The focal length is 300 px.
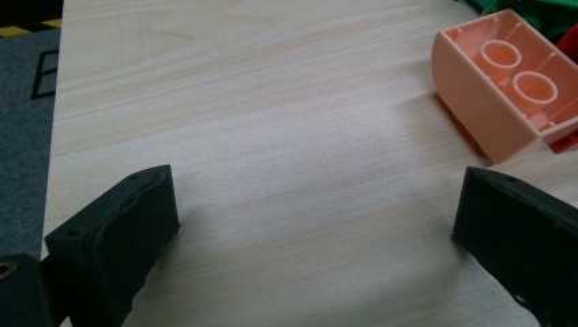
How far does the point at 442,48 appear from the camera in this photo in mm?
105

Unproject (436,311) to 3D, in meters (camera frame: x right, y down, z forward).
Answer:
(0.043, 0.043, 0.086)

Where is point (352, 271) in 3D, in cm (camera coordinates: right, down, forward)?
(2.0, 3.4, 9.1)

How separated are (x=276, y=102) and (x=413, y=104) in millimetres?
56

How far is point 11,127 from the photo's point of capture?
2.740 feet

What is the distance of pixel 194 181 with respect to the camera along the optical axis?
0.346 feet

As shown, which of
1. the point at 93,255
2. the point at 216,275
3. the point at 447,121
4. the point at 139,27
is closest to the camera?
the point at 93,255

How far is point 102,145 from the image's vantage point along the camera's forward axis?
11.2 centimetres

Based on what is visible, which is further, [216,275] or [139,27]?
[139,27]

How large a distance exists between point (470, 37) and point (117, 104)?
5.48 inches

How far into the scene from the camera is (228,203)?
0.10 metres

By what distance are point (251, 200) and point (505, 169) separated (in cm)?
9.2

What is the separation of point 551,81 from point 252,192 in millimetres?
107

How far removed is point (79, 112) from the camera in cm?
11.9

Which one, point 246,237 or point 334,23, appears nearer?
point 246,237

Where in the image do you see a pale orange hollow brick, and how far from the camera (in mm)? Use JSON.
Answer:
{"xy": [506, 82], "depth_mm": 99}

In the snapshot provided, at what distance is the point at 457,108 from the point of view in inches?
4.32

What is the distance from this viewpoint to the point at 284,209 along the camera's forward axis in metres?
0.10
